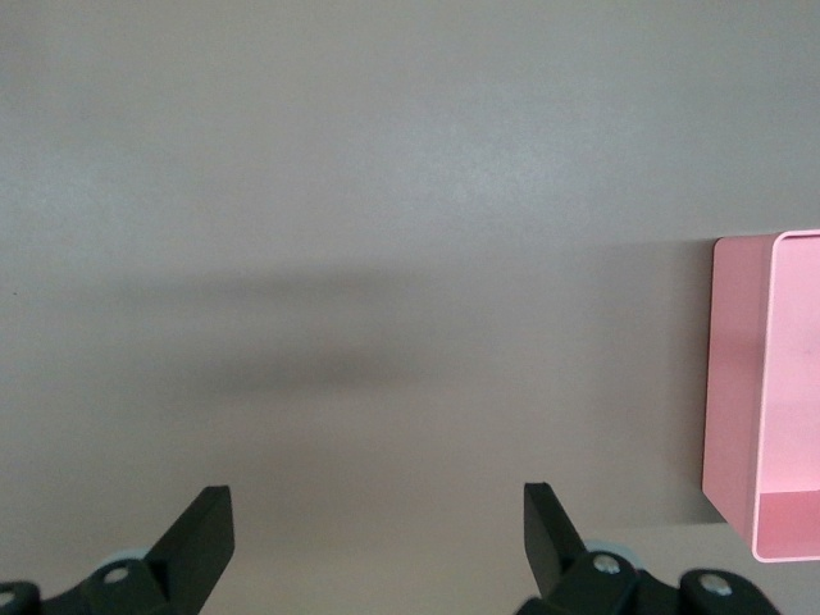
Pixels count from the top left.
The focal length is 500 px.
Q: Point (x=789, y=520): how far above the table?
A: approximately 4.8 centimetres
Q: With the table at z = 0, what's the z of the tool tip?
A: approximately 37.0 centimetres
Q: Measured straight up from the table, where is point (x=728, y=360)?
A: approximately 3.9 centimetres
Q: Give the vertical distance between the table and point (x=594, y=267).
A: approximately 0.0 centimetres
